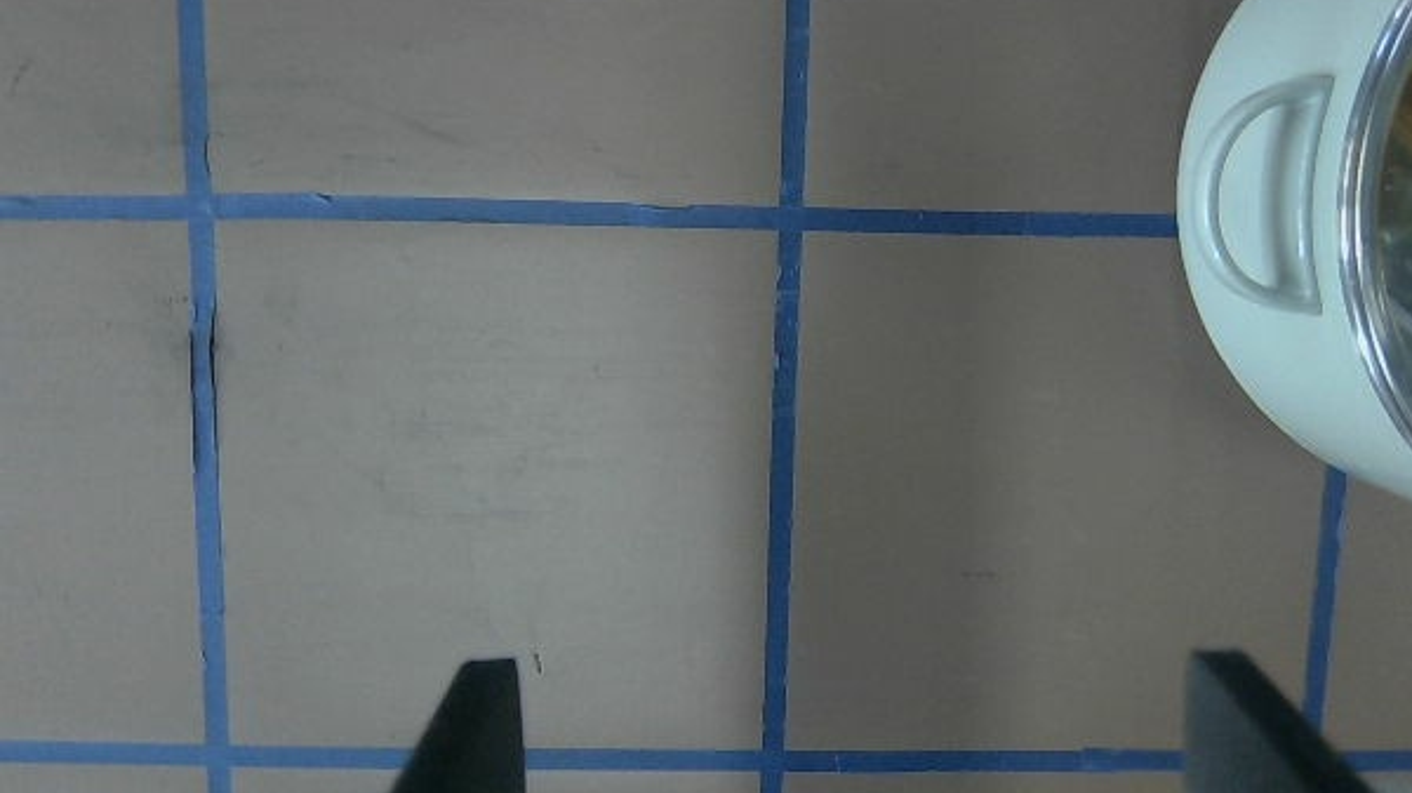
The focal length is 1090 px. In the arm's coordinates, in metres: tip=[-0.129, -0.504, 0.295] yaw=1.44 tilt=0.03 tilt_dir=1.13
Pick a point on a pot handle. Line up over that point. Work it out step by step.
Pot handle: at (1304, 90)
Where the gripper would land: (772, 345)
Offset right in the image ≈ 0.159 m
Offset up in the image ≈ 0.097 m
Image right, in the arm's axes = (cos(yaw), sin(yaw)) = (cos(1.44), sin(1.44)) = (0.130, 0.991)
Image up, in the arm's axes = (-sin(yaw), cos(yaw)) = (-0.991, 0.130)
Move = offset right × image right + offset up × image up = 0.159 × (0.130, 0.991) + 0.097 × (-0.991, 0.130) = (-0.075, 0.170) m
Target = tip + move = (-0.129, -0.504) + (-0.075, 0.170) = (-0.204, -0.334) m
Distance to move = √((-0.075)² + 0.170²) = 0.186 m
Already lined up (within 0.02 m)? 0.186 ≥ 0.02, so no
